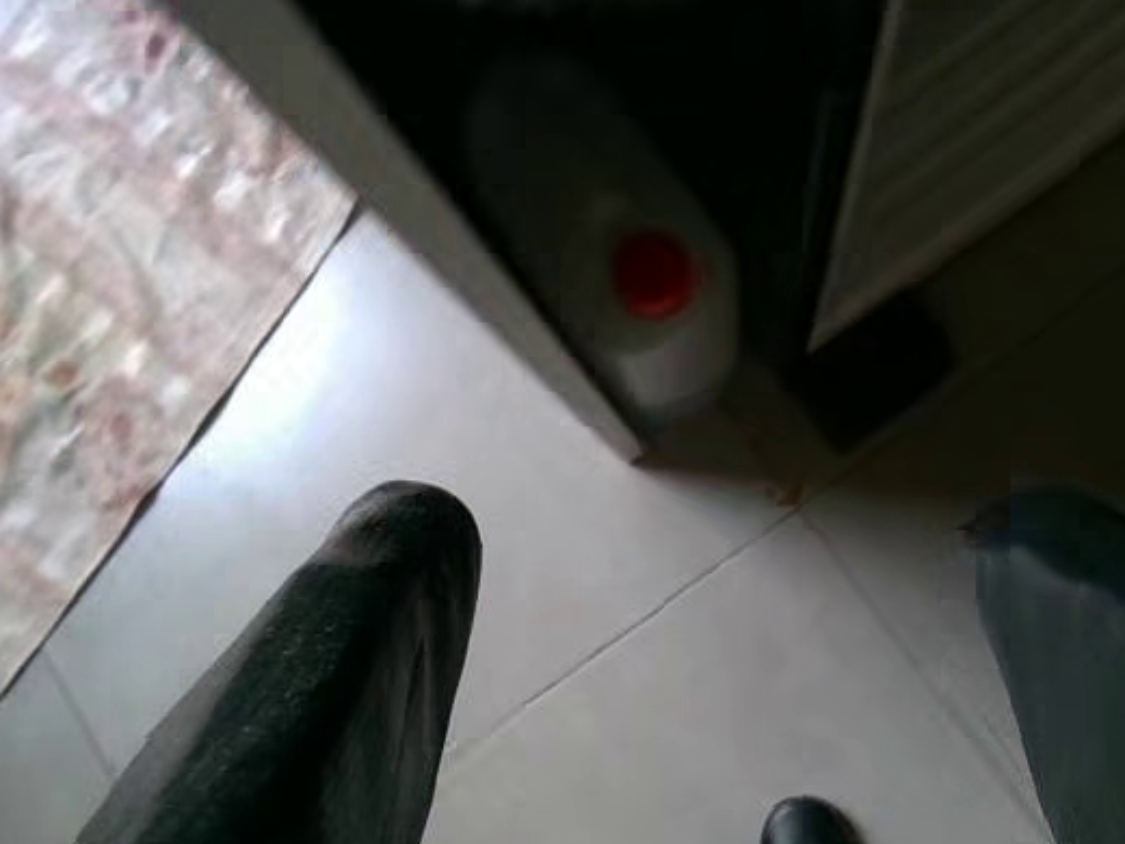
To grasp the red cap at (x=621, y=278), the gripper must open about 1.7 inches.
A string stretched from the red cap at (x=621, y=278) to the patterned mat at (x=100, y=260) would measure 22.8 inches.
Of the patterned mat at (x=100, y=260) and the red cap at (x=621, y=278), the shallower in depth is the red cap.
